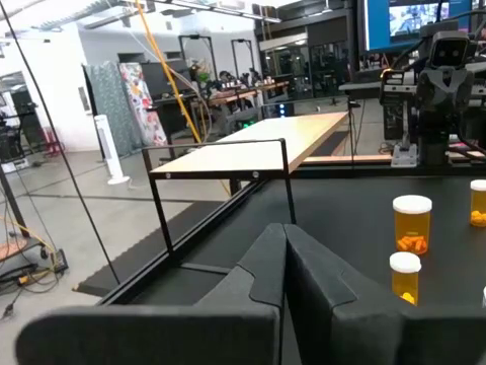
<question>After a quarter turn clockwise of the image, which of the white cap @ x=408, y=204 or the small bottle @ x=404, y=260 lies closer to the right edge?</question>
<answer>The white cap.</answer>
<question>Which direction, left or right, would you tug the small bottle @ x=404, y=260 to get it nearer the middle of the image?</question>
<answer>Left.</answer>
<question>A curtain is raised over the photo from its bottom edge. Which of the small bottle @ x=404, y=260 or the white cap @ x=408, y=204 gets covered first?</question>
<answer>The small bottle.</answer>
